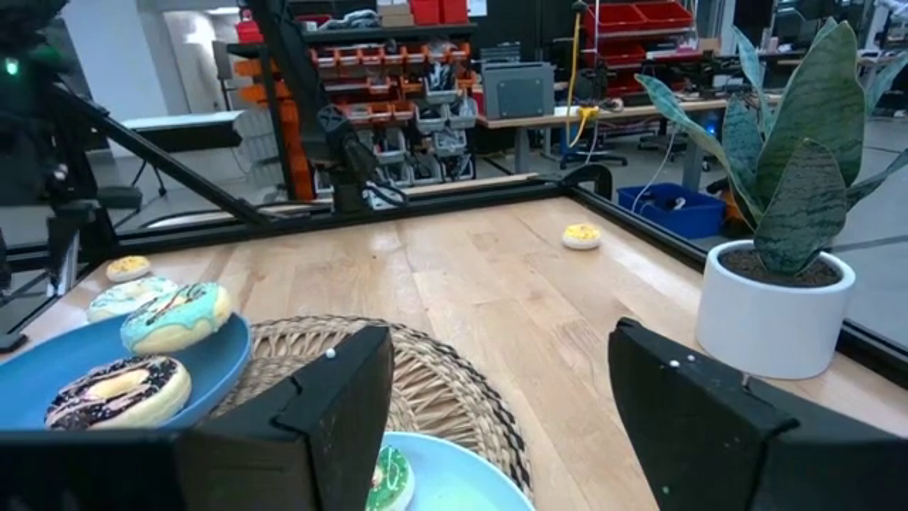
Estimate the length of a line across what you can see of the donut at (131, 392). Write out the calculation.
Real size: about 8.7 cm
Edges: (57, 395), (190, 389)
Apparent size = sqrt((190 - 57)^2 + (395 - 389)^2) = 133 px
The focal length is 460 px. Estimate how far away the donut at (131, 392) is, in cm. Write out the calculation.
Distance from the camera = focal length * real size / apparent size = 460 * 8.7 / 133 = 30.1 cm
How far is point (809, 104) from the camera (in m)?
0.252
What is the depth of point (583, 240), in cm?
57.8
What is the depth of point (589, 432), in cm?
30.4
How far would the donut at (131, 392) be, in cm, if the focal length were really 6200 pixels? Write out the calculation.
Distance from the camera = focal length * real size / apparent size = 6200 * 8.7 / 133 = 405.6 cm
